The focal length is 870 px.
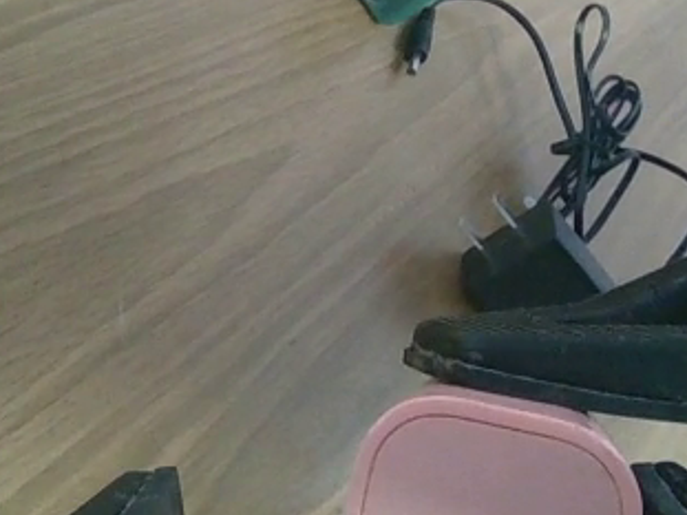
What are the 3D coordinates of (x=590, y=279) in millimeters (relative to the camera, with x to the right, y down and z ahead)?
(75, 7, 260)

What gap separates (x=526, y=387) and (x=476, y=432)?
0.013 metres

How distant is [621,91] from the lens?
12.63 inches

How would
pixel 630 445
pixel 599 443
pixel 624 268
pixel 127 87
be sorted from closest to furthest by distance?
pixel 599 443, pixel 127 87, pixel 630 445, pixel 624 268

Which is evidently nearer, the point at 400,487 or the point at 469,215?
the point at 400,487

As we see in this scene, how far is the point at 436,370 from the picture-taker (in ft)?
0.315

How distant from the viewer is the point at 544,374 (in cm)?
9.3

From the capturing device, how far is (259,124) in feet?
0.800

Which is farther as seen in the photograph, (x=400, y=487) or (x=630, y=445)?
(x=630, y=445)

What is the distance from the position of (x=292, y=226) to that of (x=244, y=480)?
0.229ft

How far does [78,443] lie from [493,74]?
216 millimetres

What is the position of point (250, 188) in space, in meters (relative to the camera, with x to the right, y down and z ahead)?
(-0.025, -0.019, 0.235)

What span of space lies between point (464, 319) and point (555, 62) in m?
0.292

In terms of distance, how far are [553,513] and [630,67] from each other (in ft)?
1.249

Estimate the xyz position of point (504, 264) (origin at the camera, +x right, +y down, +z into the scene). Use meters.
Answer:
(0.050, 0.002, 0.265)

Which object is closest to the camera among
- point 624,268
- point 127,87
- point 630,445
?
point 127,87

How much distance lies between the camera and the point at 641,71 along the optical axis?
0.428m

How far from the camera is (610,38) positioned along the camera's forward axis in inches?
16.28

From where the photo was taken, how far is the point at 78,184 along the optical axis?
201 mm

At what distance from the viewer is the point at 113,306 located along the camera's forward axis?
0.199 meters

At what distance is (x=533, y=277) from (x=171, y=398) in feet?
0.388

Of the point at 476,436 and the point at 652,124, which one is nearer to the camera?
the point at 476,436

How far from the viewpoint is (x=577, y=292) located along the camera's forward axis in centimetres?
26.3
